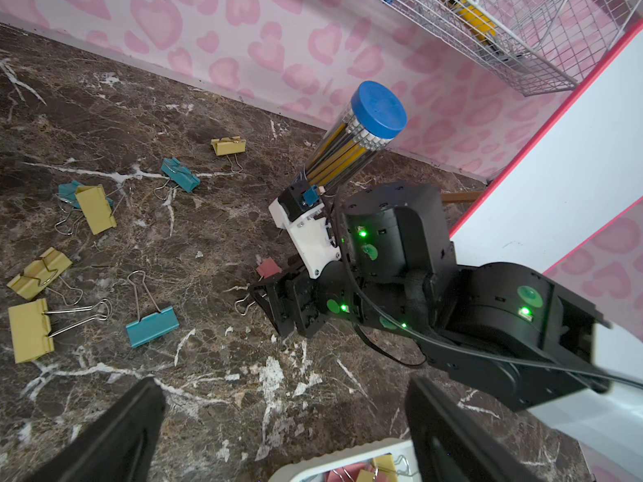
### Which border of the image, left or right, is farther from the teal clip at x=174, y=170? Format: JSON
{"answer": "right"}

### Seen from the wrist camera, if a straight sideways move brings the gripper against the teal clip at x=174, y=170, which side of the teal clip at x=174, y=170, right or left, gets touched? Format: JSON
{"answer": "right"}

